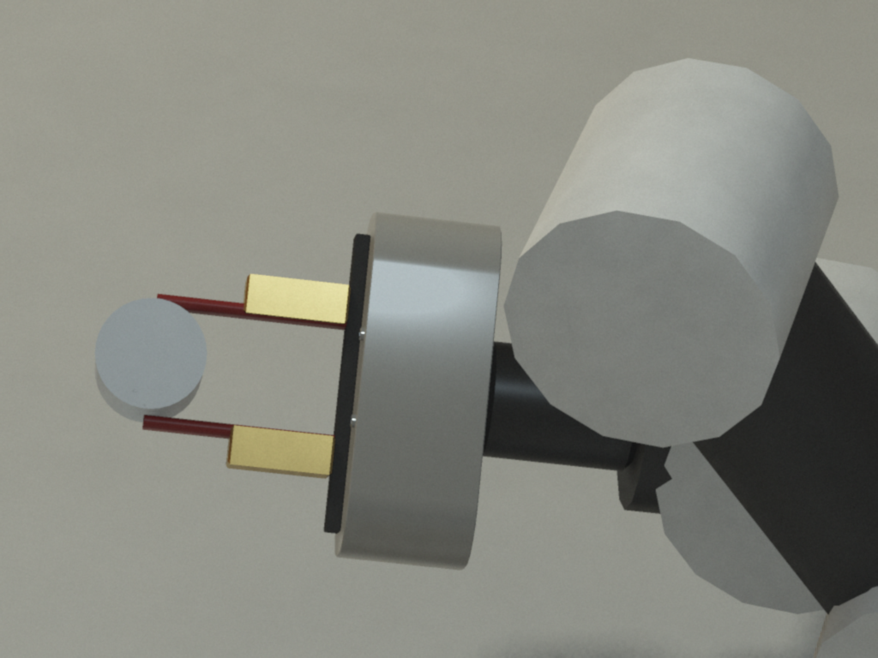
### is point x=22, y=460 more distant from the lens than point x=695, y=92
yes

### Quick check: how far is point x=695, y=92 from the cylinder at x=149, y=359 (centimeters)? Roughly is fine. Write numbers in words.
twenty-four centimetres

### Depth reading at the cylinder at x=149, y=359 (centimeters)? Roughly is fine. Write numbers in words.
one hundred twenty-five centimetres

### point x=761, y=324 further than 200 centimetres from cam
no

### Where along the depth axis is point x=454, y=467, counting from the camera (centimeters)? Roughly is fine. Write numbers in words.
one hundred twenty-five centimetres

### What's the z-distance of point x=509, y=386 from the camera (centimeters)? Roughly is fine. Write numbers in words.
one hundred twenty-seven centimetres

